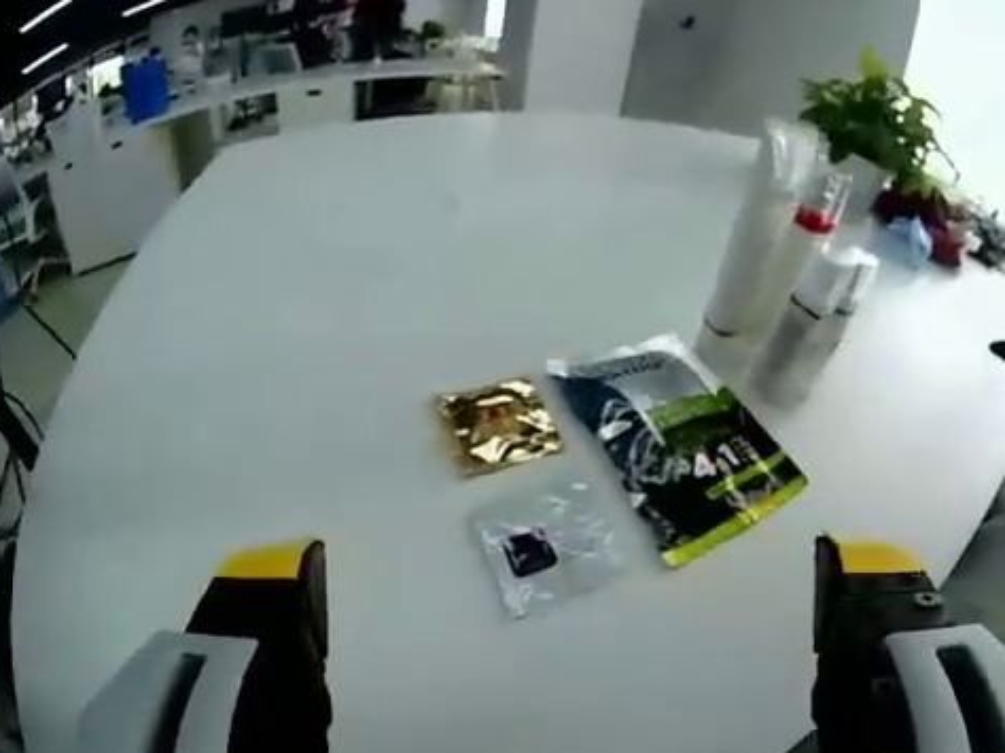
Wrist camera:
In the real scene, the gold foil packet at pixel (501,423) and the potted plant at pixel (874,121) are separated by 98.9 centimetres, point to point.
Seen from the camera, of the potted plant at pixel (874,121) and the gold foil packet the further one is the potted plant.
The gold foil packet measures 5.8 centimetres across.
